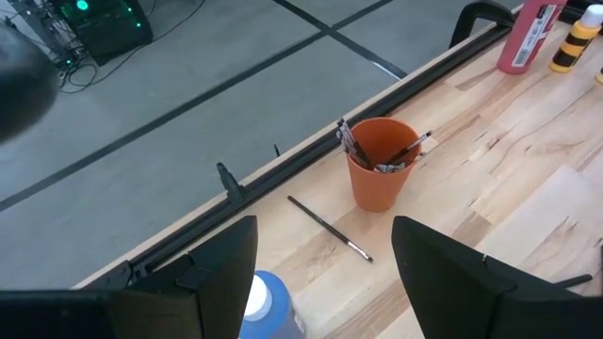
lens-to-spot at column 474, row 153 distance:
44.1 cm.
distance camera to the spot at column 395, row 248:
10.5 cm.
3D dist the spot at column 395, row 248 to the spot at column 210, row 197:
147.9 cm.
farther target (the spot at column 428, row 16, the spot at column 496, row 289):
The spot at column 428, row 16.
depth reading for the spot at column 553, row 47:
55.5 cm.
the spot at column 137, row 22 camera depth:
228.9 cm.
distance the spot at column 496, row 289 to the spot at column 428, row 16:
259.8 cm.
